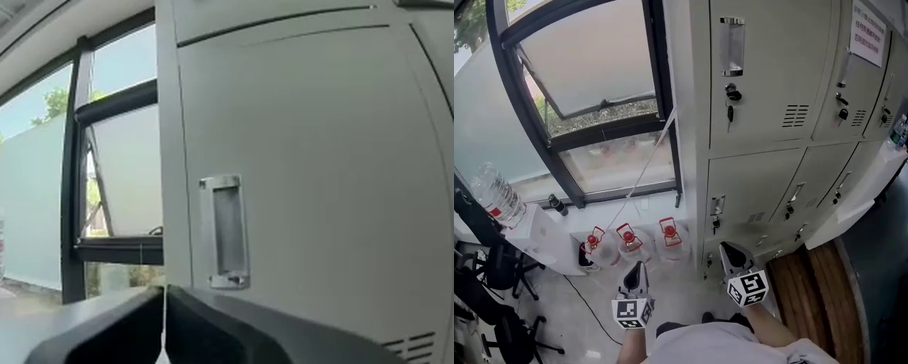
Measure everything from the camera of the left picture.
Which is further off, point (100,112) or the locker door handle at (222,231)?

point (100,112)

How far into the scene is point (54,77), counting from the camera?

52.9 inches

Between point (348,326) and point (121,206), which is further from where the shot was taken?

point (121,206)

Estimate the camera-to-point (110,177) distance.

46.7 inches

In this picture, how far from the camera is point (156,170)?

44.6 inches

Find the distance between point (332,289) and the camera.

7.4 inches

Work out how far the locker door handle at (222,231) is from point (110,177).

46.8 inches

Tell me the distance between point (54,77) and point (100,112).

32.5 inches

